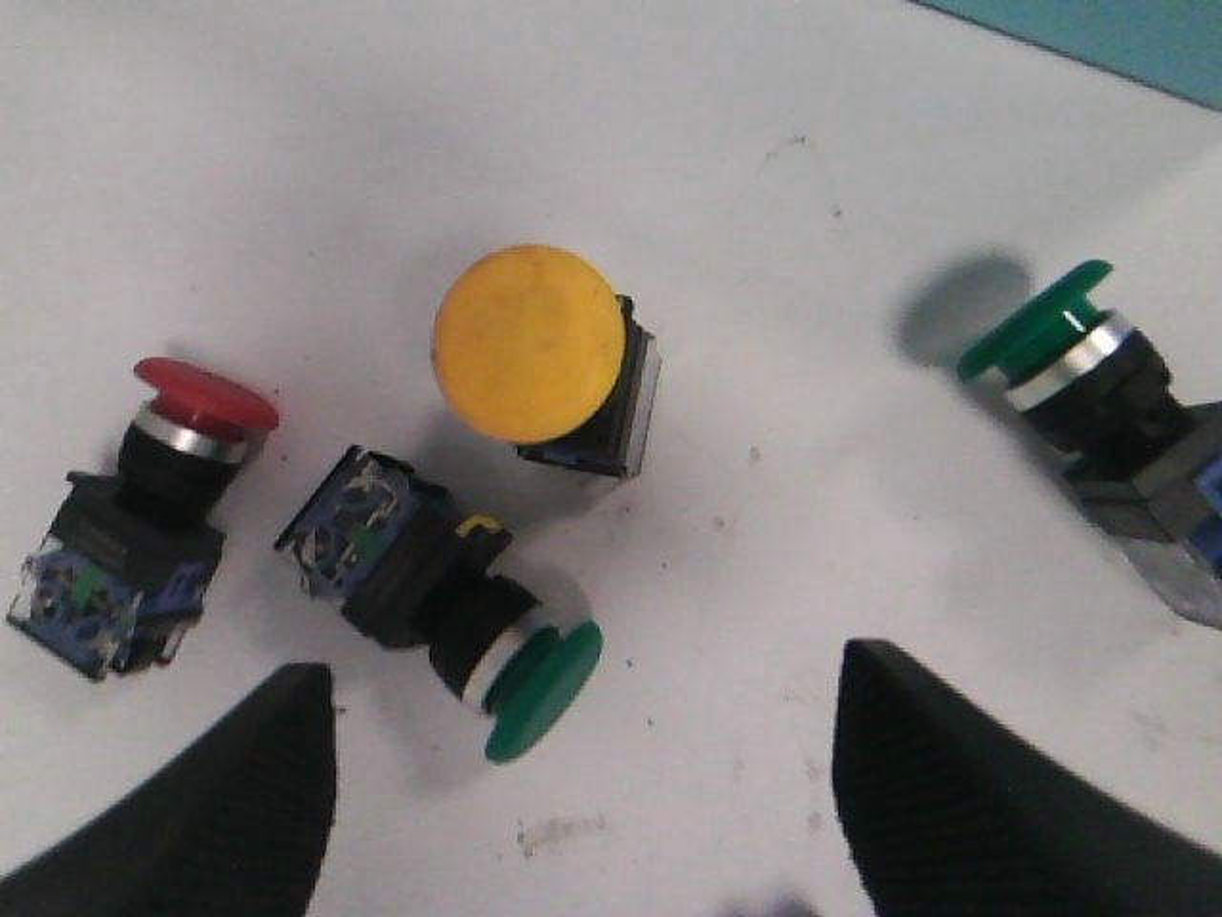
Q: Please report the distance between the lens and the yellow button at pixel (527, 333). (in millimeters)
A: 178
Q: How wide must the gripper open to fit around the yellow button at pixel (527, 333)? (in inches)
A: 1.5
